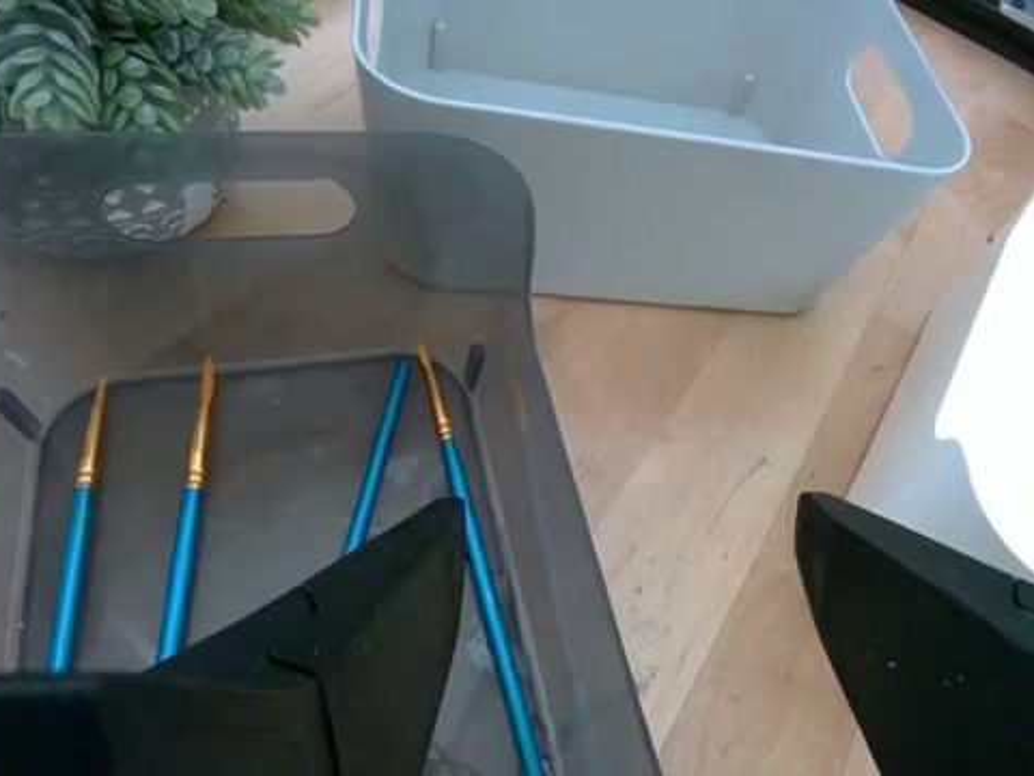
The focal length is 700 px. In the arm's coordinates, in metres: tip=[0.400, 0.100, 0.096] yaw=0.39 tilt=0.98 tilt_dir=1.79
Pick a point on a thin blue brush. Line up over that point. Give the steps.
Thin blue brush: at (492, 613)
Going straight down, the gripper lands at: (511, 669)
Error right in the image: about -0.006 m
Error up in the image: about 0.014 m
Image right, in the arm's axes = (cos(yaw), sin(yaw)) = (cos(0.39), sin(0.39)) = (0.925, 0.380)
Image up, in the arm's axes = (-sin(yaw), cos(yaw)) = (-0.380, 0.925)
Move = error right * image right + error up * image up = -0.006 * (0.925, 0.380) + 0.014 * (-0.380, 0.925) = (-0.011, 0.011) m
New position = tip + move = (0.400, 0.100) + (-0.011, 0.011) = (0.389, 0.111) m
Distance to move = sqrt((-0.011)^2 + 0.011^2) = 0.016 m
Lined up before the move (within 0.02 m)? 0.016 < 0.02, so yes
